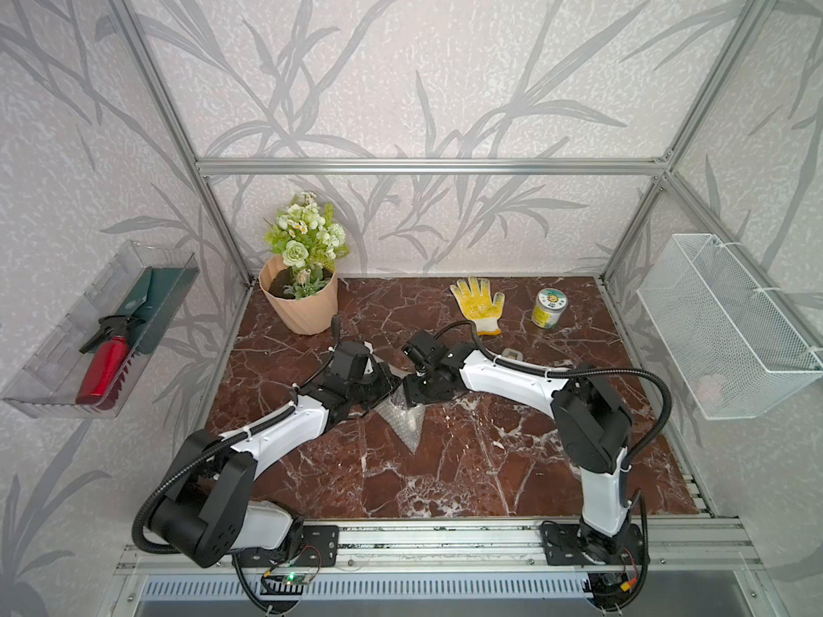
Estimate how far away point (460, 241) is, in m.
1.176
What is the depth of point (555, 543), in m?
0.748
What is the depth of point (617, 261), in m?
1.191
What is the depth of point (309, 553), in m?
0.737
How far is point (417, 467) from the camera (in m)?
0.854
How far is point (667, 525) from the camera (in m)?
0.786
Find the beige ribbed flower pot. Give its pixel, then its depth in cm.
(313, 315), 98.3 cm
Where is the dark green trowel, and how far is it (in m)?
(153, 299), 0.736 m
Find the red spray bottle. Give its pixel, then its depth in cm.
(98, 385), 57.3 cm
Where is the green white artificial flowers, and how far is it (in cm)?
(305, 232), 91.7 cm
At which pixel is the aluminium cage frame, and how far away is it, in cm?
(207, 169), 94.9 cm
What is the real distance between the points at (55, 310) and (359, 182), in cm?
68.6
